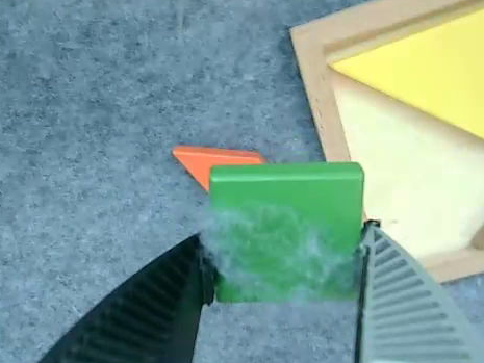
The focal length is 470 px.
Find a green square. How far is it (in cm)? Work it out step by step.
Pixel: (282, 236)
Edges: (203, 234), (360, 230)
Apparent size = √((360 − 203)² + (234 − 230)²) = 157 px
Physical size ≈ 3.8 cm
Depth = focal length × physical size / apparent size = 470 × 3.8 / 157 = 11.4 cm
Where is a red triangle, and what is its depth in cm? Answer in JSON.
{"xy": [197, 158], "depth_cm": 17.9}
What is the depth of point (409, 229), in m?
0.194
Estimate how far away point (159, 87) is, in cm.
18.0
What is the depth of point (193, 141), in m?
0.188
